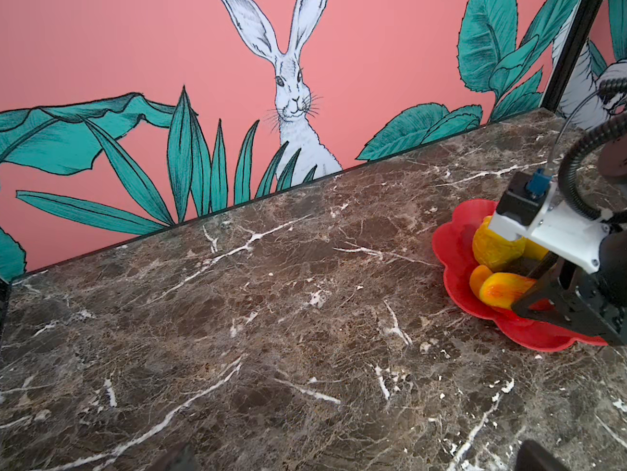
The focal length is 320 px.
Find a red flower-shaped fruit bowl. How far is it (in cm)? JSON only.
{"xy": [541, 336], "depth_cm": 37.2}
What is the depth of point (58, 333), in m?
0.435
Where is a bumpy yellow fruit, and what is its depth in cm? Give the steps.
Location: (496, 252)
Endpoints: (475, 233), (514, 260)
Apparent span = √((514 − 475)² + (260 − 233)²) = 47 px
True span ≈ 6.0 cm
Distance from the camera = focal length × true span ÷ apparent span = 320 × 6.0 ÷ 47 = 40.9 cm
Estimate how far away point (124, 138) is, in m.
0.468
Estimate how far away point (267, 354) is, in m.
0.407
